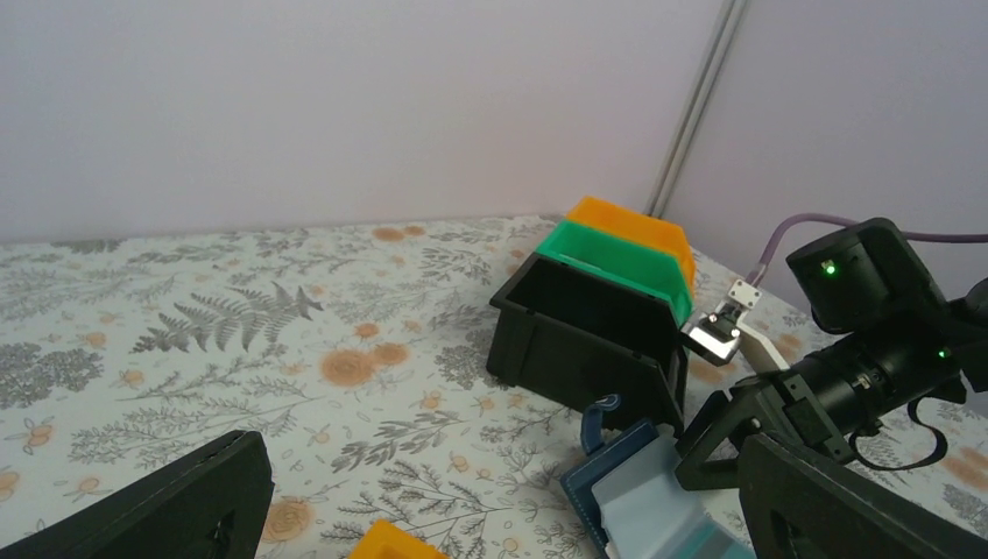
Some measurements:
[request] How deep is the black bin @ x=585, y=346 relative to the fingertips, in the gripper's pointing direction? [metres] Roughly is fine.
[reply] 0.27 meters
[request] For alignment with the black bin @ x=585, y=346, would you move the gripper left or right?
[reply] right
